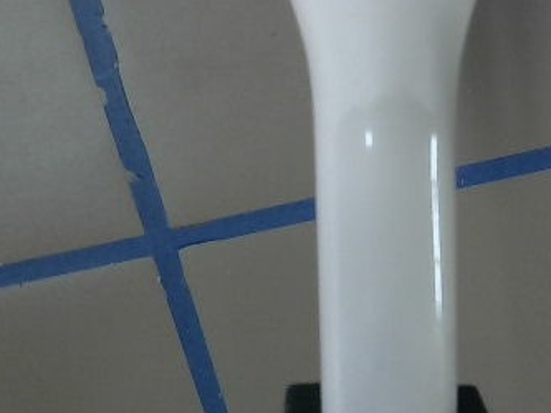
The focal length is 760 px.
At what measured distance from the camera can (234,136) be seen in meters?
0.281

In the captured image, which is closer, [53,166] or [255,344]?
[53,166]

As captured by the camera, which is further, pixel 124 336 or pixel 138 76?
pixel 124 336

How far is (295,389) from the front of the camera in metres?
0.160

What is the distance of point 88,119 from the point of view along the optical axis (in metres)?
0.275

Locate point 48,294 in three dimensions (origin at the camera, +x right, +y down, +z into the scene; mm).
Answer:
(-88, 34, 311)

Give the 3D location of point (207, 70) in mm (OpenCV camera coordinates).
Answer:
(-24, -48, 268)

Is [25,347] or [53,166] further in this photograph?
[25,347]

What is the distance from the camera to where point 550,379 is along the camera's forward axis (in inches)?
13.77

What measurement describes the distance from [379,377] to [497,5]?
0.180 metres

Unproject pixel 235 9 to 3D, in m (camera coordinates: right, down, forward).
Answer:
(-0.014, -0.067, 0.257)

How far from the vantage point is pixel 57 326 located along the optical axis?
1.046 ft

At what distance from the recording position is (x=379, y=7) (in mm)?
112

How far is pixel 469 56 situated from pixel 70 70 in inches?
5.53

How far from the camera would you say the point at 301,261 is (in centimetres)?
31.0

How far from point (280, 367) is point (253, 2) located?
6.30 inches

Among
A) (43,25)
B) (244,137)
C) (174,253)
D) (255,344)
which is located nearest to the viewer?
(43,25)

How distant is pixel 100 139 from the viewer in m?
0.279

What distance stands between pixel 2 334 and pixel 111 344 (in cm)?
4.3

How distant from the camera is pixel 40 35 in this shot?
0.259 meters

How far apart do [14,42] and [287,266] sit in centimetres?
13.2

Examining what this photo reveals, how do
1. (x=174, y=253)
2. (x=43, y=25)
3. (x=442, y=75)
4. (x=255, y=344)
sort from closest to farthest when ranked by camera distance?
(x=442, y=75) < (x=43, y=25) < (x=174, y=253) < (x=255, y=344)

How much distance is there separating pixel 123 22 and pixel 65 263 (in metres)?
0.100
